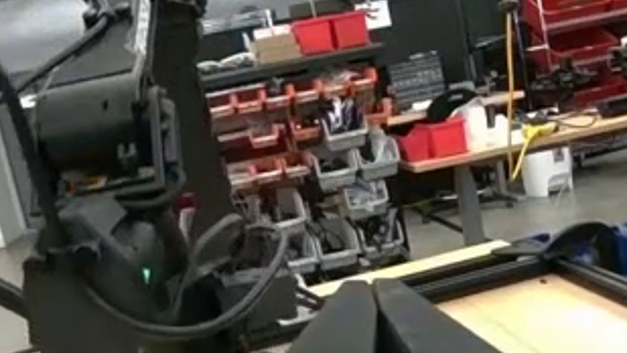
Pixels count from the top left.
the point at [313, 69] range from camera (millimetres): 2181
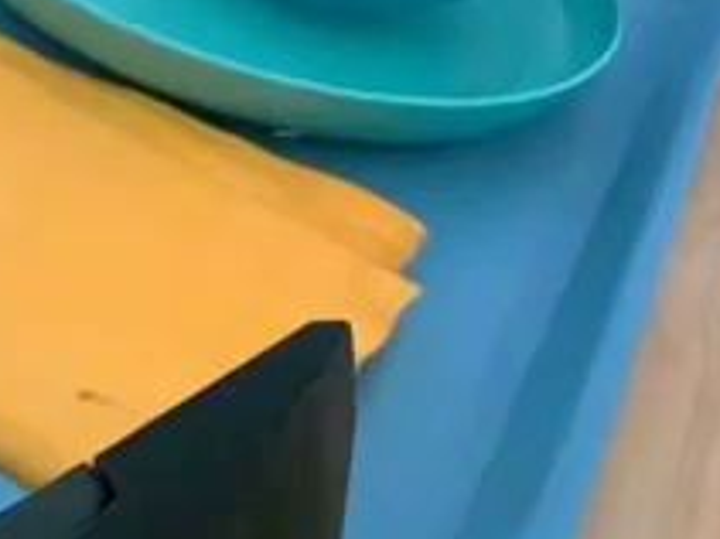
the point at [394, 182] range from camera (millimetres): 375
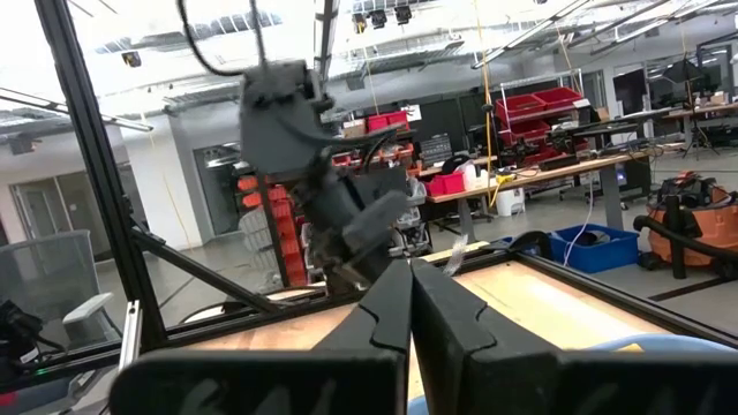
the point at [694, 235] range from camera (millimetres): 2123
